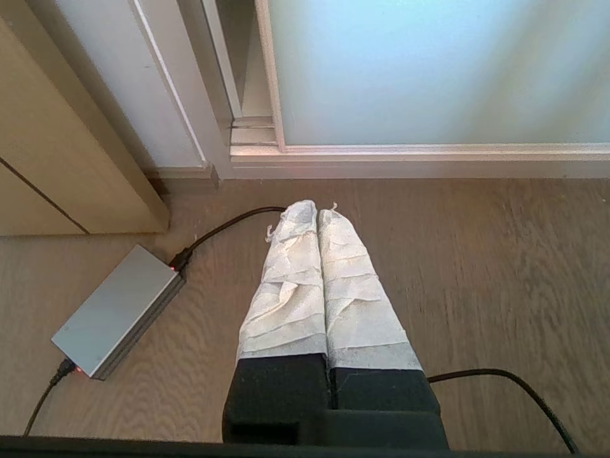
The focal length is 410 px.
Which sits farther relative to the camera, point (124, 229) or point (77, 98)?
point (124, 229)

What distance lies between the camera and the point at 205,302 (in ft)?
2.35

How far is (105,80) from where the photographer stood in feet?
1.82

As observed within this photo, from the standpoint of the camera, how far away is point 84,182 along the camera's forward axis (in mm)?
586

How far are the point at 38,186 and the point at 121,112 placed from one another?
0.17 metres

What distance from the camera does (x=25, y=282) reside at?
2.441 feet

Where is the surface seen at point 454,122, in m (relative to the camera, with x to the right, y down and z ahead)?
(0.245, -0.177, 0.707)

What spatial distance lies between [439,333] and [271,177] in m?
0.42

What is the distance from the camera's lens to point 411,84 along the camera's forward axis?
0.63 metres

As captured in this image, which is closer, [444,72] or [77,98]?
[77,98]

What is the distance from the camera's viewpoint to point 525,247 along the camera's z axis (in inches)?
30.05

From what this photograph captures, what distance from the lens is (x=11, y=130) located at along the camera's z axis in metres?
0.47

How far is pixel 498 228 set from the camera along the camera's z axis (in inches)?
30.67

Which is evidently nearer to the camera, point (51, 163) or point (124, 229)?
point (51, 163)

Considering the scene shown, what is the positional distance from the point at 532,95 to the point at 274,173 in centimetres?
44.5

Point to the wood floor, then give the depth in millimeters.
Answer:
(502, 287), 732 millimeters

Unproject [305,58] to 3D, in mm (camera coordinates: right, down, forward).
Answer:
(0, -238, 583)

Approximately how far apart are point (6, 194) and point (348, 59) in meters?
0.56
